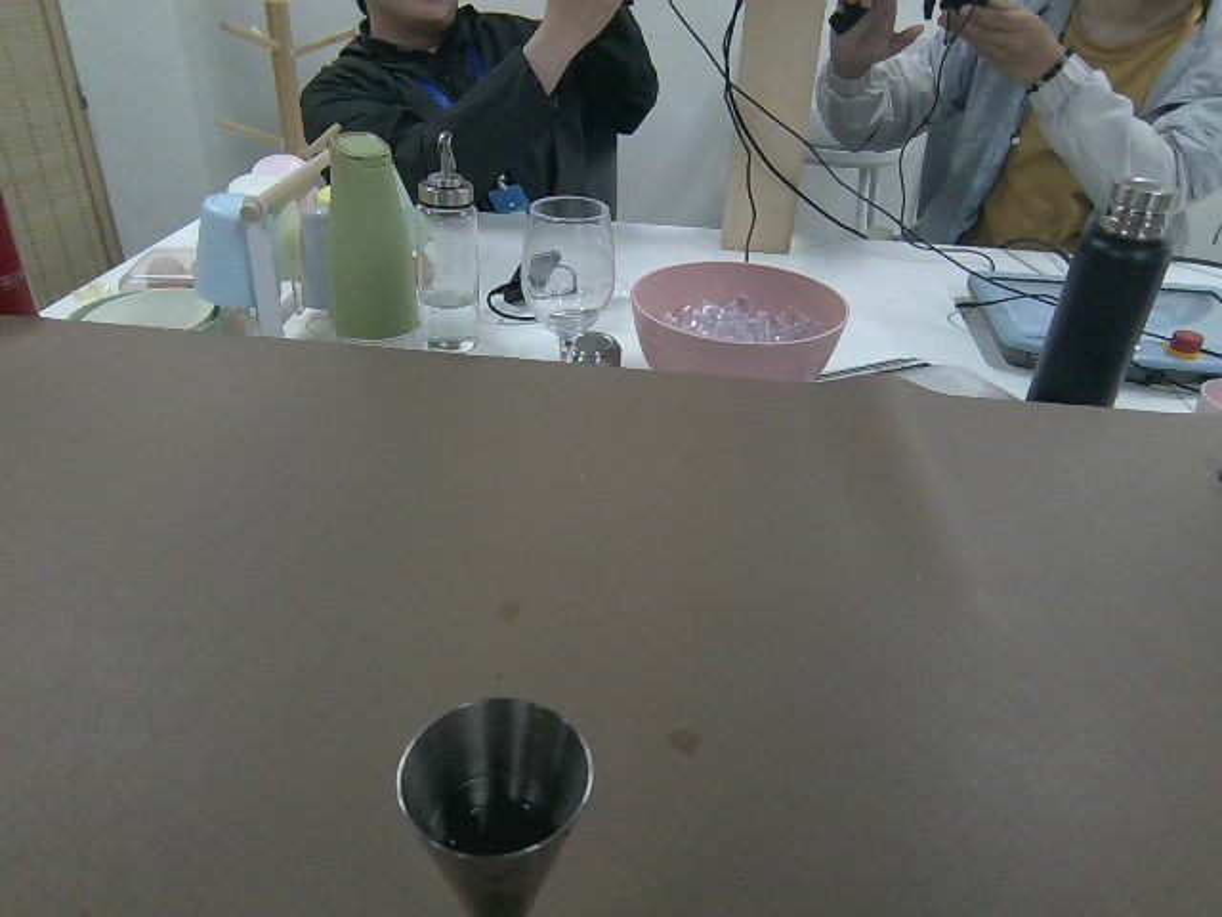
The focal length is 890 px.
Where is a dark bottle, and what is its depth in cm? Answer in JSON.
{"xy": [1121, 258], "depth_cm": 70.7}
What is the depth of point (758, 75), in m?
1.09
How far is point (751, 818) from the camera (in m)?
0.34
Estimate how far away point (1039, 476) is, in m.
0.56
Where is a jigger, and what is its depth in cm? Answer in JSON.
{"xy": [499, 774], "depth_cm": 24.0}
